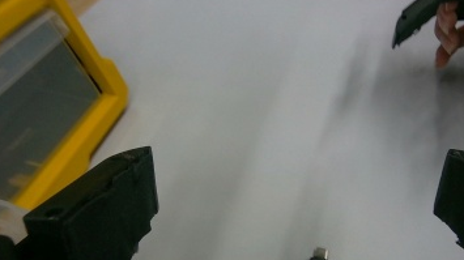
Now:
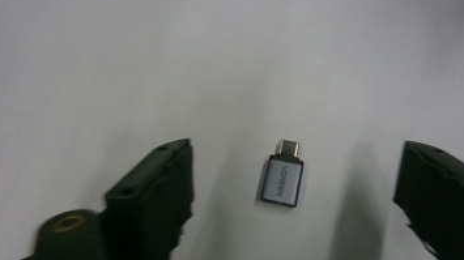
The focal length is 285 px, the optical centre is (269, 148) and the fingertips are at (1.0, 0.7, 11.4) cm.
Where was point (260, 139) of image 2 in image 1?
[304, 244]
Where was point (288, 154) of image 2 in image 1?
[321, 257]
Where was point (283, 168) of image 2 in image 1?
out of view
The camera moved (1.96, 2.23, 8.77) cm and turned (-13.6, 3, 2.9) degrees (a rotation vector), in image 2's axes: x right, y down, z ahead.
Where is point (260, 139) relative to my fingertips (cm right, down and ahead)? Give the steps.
Match in image 1: (304, 244)
Lens distortion: small, but the shift is too small to rely on once the turn is undone
Estimated depth ≈ 12.4 cm
Right of the camera = (x − centre x) × depth ÷ focal length = (260 − 269) × 12.4 ÷ 285 = -0.4 cm
Down from the camera = (y − centre y) × depth ÷ focal length = (139 − 148) × 12.4 ÷ 285 = -0.4 cm
From the fingertips = (right, down, depth) − fingertips = (-0.4, -0.4, 12.4) − (1.0, 0.7, 11.4) = (-1.4, -1.1, 1.0) cm
Is that point where the fingertips would close? maybe
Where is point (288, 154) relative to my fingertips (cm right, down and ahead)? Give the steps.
Match in image 1: (321, 257)
Lens distortion: small, but the shift is too small to rely on once the turn is undone
Estimated depth ≈ 11.9 cm
Right of the camera = (x − centre x) × depth ÷ focal length = (288 − 269) × 11.9 ÷ 285 = 0.8 cm
Down from the camera = (y − centre y) × depth ÷ focal length = (154 − 148) × 11.9 ÷ 285 = 0.3 cm
From the fingertips = (right, down, depth) − fingertips = (0.8, 0.3, 11.9) − (1.0, 0.7, 11.4) = (-0.2, -0.4, 0.5) cm
Is that point where the fingertips would close? maybe
